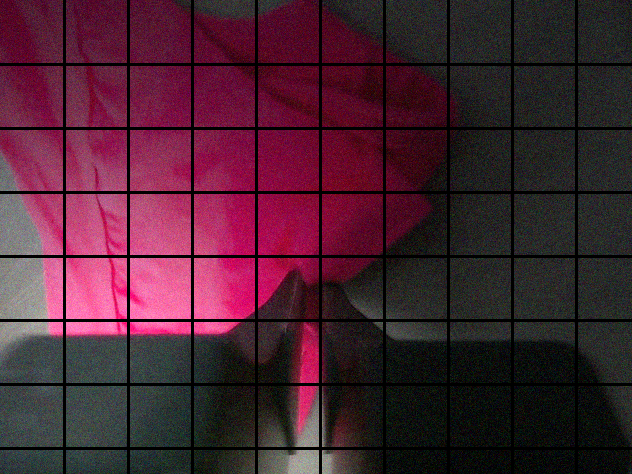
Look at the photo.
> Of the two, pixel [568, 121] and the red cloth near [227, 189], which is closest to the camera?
pixel [568, 121]
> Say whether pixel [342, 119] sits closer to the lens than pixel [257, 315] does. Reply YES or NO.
NO.
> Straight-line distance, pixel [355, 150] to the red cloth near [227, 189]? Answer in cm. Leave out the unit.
5.9
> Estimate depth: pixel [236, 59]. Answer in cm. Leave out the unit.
14.3
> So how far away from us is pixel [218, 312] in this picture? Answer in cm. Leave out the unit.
18.2
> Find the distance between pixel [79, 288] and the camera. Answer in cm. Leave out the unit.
26.0
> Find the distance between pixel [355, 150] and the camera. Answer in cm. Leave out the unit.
12.5
